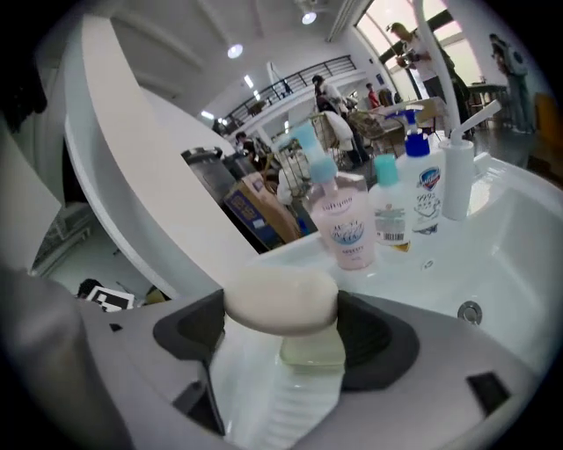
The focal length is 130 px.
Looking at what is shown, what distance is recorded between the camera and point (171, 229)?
0.841 ft

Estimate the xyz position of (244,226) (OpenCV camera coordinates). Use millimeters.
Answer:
(-208, -10, 756)

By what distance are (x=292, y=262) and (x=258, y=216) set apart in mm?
502

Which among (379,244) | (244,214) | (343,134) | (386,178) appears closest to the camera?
(386,178)

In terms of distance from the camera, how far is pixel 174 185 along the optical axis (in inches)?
11.92

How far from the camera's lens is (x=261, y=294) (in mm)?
75

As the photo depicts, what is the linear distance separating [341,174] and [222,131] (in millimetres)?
6037

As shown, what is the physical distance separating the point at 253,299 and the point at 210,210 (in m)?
0.408

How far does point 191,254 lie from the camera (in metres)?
0.280

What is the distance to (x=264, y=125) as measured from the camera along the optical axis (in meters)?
4.295

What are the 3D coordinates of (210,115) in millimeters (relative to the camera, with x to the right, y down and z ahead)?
(-2585, -4212, 3748)

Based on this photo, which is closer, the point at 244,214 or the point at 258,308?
the point at 258,308

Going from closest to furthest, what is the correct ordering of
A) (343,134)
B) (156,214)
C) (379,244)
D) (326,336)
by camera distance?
(326,336) → (379,244) → (156,214) → (343,134)

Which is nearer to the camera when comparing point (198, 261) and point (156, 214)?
point (156, 214)

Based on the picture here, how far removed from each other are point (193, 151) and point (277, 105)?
5084 mm

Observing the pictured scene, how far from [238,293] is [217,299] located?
1.4 cm

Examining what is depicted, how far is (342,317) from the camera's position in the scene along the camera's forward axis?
69 millimetres

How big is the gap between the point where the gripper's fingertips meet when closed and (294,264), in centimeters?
14.9

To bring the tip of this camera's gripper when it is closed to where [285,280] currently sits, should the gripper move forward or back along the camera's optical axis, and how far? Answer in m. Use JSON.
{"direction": "back", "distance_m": 0.028}

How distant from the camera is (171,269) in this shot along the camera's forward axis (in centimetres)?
28.7

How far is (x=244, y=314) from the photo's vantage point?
0.239 feet

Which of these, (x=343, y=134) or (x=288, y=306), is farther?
(x=343, y=134)

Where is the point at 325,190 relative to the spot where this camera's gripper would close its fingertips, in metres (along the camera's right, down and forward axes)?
(0.049, -0.089, 0.012)

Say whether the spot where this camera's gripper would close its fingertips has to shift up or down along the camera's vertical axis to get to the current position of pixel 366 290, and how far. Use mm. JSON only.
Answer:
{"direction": "down", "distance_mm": 38}

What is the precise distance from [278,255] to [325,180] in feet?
0.620

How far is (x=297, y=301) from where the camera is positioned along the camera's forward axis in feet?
0.233

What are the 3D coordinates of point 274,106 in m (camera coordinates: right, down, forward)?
(-0.215, -4.384, 3.811)
